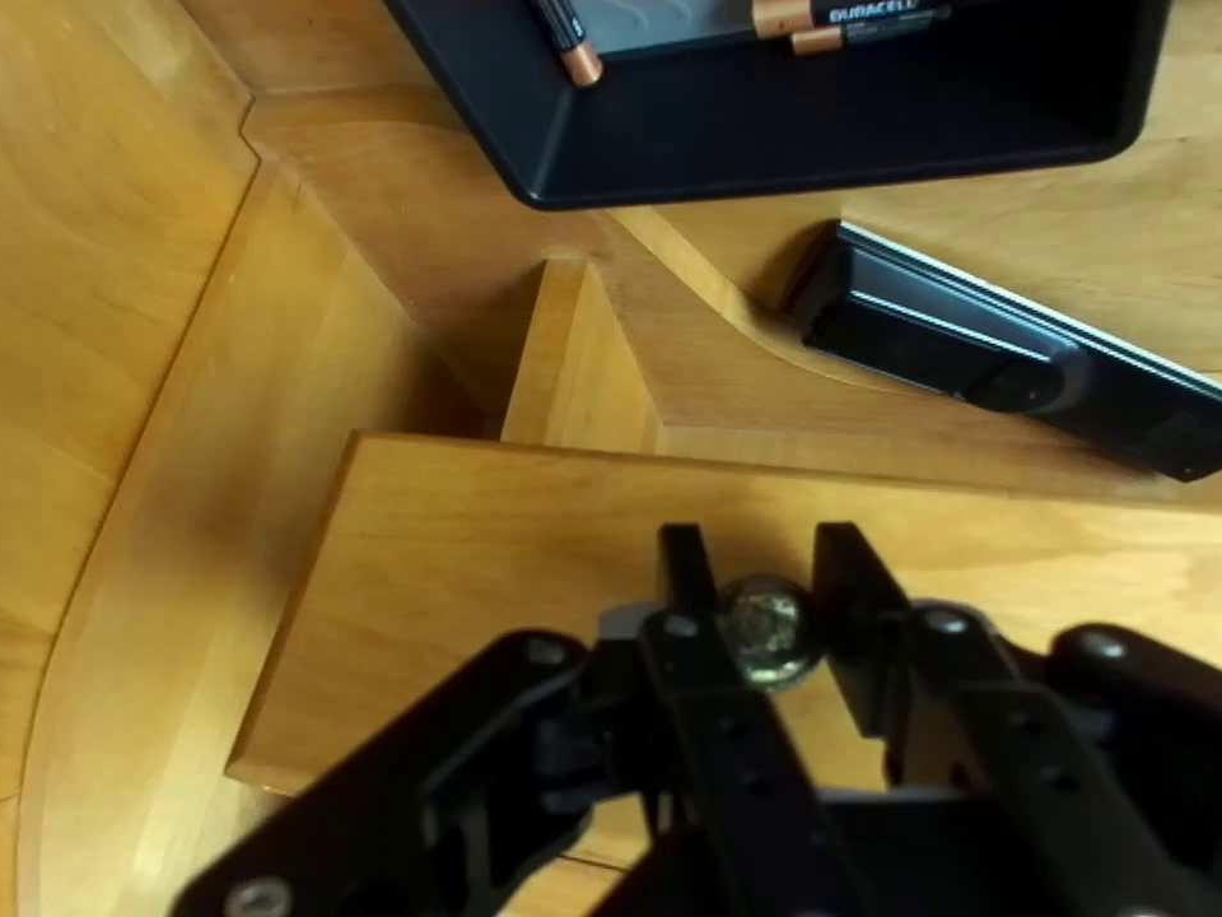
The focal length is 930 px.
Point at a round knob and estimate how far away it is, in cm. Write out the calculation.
Pixel: (766, 633)
Endpoints: (753, 576), (782, 689)
Apparent size = √((782 − 753)² + (689 − 576)²) = 117 px
Actual size ≈ 2.1 cm
Distance = focal length × actual size ÷ apparent size = 930 × 2.1 ÷ 117 = 16.7 cm
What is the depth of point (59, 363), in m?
0.28
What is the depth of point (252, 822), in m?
0.34
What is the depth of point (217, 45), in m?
0.32
